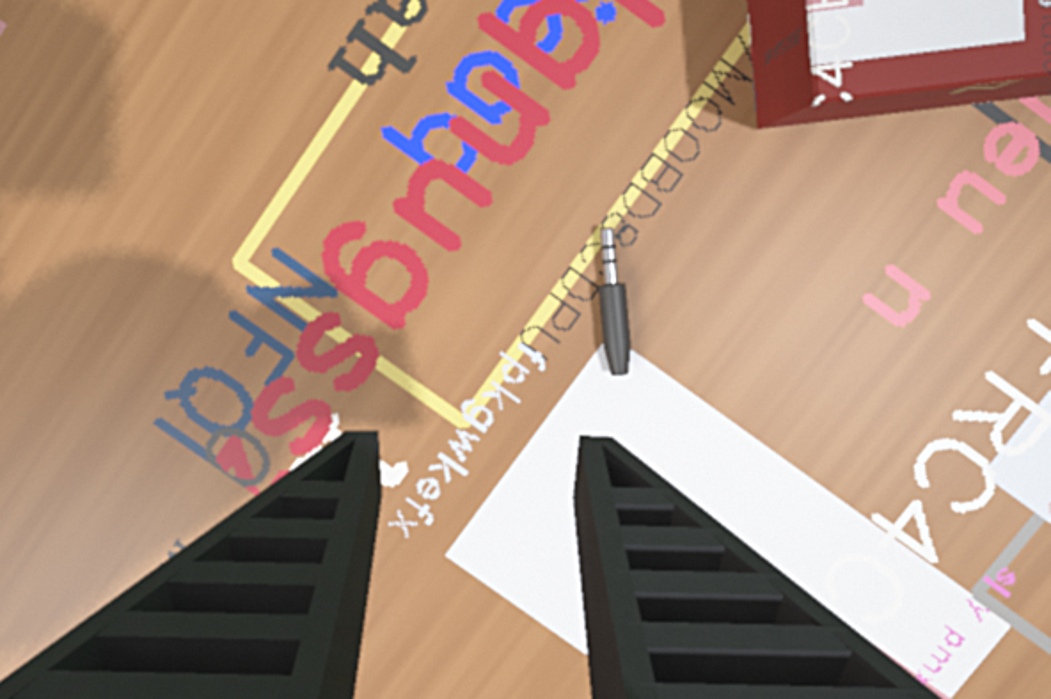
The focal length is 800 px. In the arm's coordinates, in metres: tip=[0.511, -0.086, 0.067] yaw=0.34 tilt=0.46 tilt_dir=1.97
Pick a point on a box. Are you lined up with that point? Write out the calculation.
Box: at (893, 6)
Spot straight below the gripper: (493, 348)
Gap right in the image ≈ 0.077 m
Gap up in the image ≈ 0.074 m
Image right, in the arm's axes = (cos(yaw), sin(yaw)) = (cos(0.34), sin(0.34)) = (0.943, 0.333)
Image up, in the arm's axes = (-sin(yaw), cos(yaw)) = (-0.333, 0.943)
Move = gap right × image right + gap up × image up = 0.077 × (0.943, 0.333) + 0.074 × (-0.333, 0.943) = (0.048, 0.095) m
Goal = tip + move = (0.511, -0.086) + (0.048, 0.095) = (0.559, 0.009) m
Distance to move = √(0.048² + 0.095²) = 0.106 m
Lined up (within 0.02 m)? 0.106 ≥ 0.02, so no
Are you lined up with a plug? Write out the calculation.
Plug: at (613, 309)
Spot straight below the gripper: (493, 348)
Gap right in the image ≈ 0.029 m
Gap up in the image ≈ 0.011 m
Image right, in the arm's axes = (cos(yaw), sin(yaw)) = (cos(0.34), sin(0.34)) = (0.943, 0.333)
Image up, in the arm's axes = (-sin(yaw), cos(yaw)) = (-0.333, 0.943)
Move = gap right × image right + gap up × image up = 0.029 × (0.943, 0.333) + 0.011 × (-0.333, 0.943) = (0.024, 0.020) m
Goal = tip + move = (0.511, -0.086) + (0.024, 0.020) = (0.535, -0.066) m
Distance to move = √(0.024² + 0.020²) = 0.031 m
Lined up (within 0.02 m)? 0.031 ≥ 0.02, so no
